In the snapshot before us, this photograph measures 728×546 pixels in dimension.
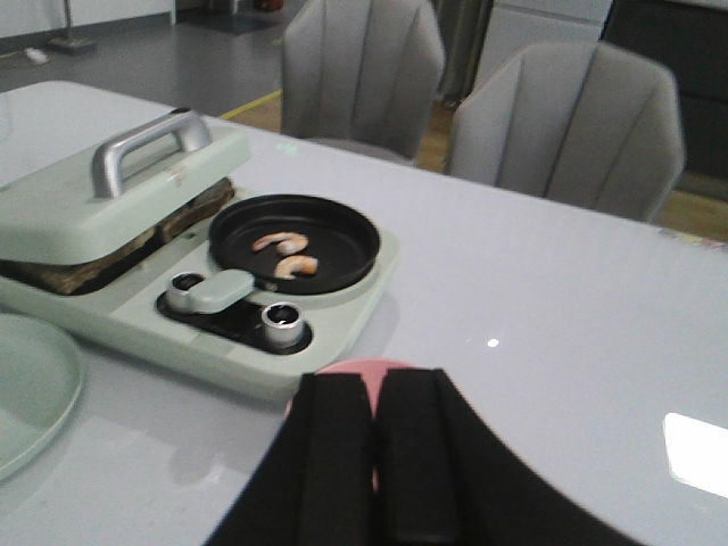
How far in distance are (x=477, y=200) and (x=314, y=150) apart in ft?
0.93

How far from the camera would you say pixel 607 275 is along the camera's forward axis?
0.70 meters

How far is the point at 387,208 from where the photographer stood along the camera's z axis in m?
0.78

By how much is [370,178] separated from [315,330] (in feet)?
1.51

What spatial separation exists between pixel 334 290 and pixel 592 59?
100.9 centimetres

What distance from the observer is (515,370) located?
1.737 feet

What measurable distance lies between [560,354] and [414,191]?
36.4cm

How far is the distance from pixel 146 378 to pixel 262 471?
0.42 meters

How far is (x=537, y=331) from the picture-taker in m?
0.59

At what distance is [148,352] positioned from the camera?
0.44 meters

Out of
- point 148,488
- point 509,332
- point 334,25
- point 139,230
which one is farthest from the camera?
point 334,25

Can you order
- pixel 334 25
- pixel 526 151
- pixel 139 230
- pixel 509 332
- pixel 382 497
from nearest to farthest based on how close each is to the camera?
pixel 382 497 < pixel 139 230 < pixel 509 332 < pixel 526 151 < pixel 334 25

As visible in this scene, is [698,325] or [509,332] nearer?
[509,332]

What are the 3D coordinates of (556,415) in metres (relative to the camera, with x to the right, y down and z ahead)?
(0.169, 0.134, 0.486)

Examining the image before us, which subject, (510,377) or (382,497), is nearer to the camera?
(382,497)

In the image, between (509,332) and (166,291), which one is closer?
(166,291)

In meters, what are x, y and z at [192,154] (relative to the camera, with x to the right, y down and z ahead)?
(-0.156, -0.098, 0.522)

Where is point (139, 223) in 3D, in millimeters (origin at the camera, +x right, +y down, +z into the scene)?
(-178, -29, 453)

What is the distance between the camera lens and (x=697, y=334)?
61.6 cm

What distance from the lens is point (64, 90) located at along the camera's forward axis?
3.391 ft

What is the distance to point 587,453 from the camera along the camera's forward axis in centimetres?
45.6

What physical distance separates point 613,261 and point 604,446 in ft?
1.10

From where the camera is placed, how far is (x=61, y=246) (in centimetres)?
41.5
